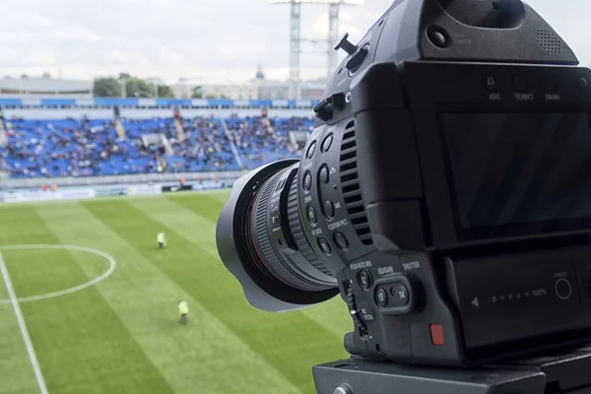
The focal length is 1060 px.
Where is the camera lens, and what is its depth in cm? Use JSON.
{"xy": [272, 241], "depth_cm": 71.5}
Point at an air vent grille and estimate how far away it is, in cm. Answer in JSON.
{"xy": [353, 186], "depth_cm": 56.6}
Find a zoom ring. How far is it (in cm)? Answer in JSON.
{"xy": [266, 239], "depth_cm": 72.8}
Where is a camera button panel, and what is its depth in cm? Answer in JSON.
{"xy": [398, 295], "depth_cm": 54.7}
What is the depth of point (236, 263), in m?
0.767
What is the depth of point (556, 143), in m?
0.556
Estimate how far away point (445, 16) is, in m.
0.548
